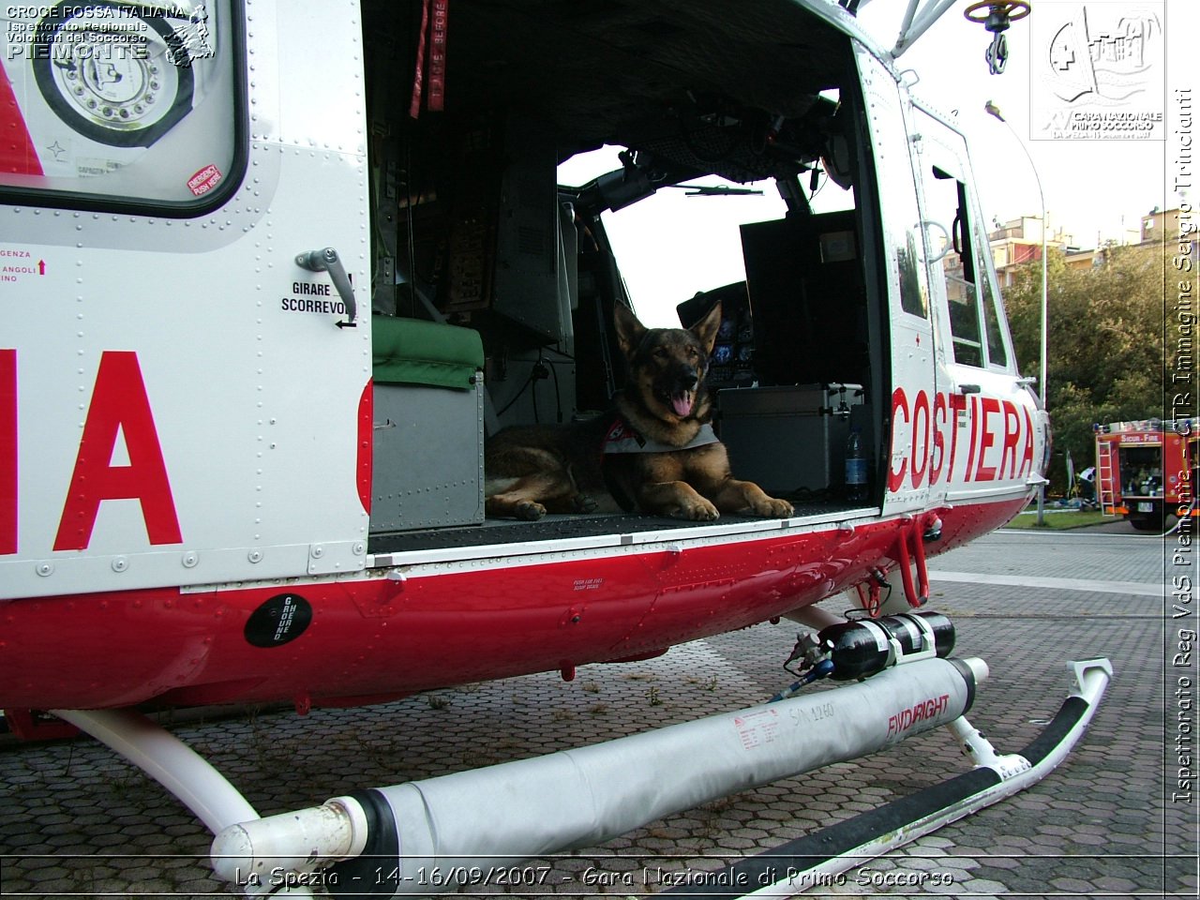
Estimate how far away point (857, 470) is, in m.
4.80
